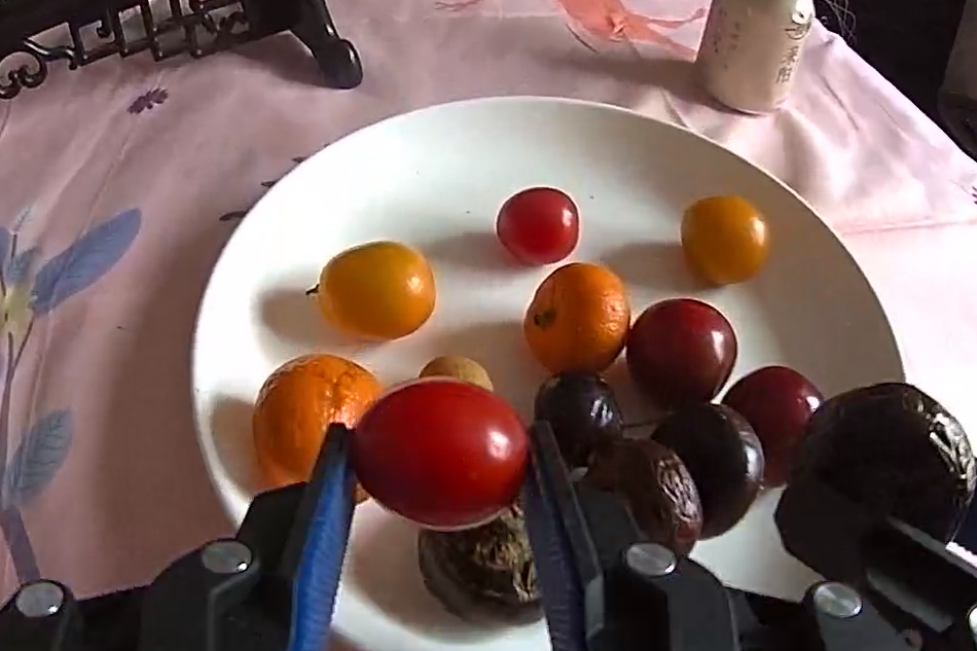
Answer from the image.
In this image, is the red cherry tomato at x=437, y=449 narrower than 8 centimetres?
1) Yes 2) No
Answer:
1
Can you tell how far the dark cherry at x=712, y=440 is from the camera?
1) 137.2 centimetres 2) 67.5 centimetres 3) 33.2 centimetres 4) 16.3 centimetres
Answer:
4
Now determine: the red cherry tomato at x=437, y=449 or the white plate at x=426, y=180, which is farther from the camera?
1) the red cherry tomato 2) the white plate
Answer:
2
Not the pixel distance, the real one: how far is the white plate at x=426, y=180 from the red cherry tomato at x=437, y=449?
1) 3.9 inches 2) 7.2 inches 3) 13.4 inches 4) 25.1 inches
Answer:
2
